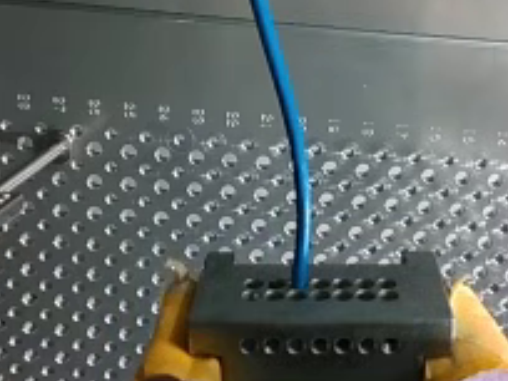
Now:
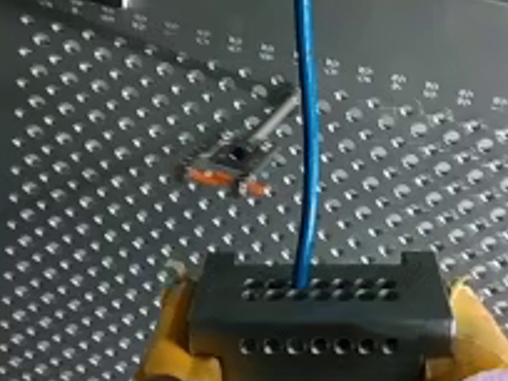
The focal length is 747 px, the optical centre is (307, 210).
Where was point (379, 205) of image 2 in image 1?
[172, 237]
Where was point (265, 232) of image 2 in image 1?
[62, 285]
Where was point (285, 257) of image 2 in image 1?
[88, 306]
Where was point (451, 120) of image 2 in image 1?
[224, 142]
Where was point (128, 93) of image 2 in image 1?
out of view
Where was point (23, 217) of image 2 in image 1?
out of view
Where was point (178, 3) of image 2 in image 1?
out of view
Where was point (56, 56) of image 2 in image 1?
out of view
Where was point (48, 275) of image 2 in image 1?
out of view
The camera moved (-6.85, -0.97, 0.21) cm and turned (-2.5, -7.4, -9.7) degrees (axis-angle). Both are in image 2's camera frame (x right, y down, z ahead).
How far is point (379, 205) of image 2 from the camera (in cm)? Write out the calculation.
Match in image 1: (172, 237)
Lens distortion: small
Without the rotation = (172, 237) rotated by (2.5, 7.4, 9.7) degrees = (270, 190)
Parallax in x = 270 - 379 = -109 px
Pixels from centre = 270 - 307 = -37 px
Depth = (focal length * move right - pixels from centre * move ahead) / parallax = (747 * (-6.85) - (-37) * 0.21) / (-109) = (-5116.95 - (-7.77)) / (-109) = -5109.18 / (-109) = 46.9 cm
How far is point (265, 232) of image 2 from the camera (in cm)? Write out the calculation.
Match in image 1: (62, 285)
Lens distortion: small
Without the rotation = (62, 285) rotated by (2.5, 7.4, 9.7) degrees = (159, 218)
Parallax in x = 159 - 265 = -106 px
Pixels from centre = 159 - 307 = -148 px
Depth = (focal length * move right - pixels from centre * move ahead) / parallax = (747 * (-6.85) - (-148) * 0.21) / (-106) = (-5116.95 - (-31.08)) / (-106) = -5085.87 / (-106) = 48.0 cm
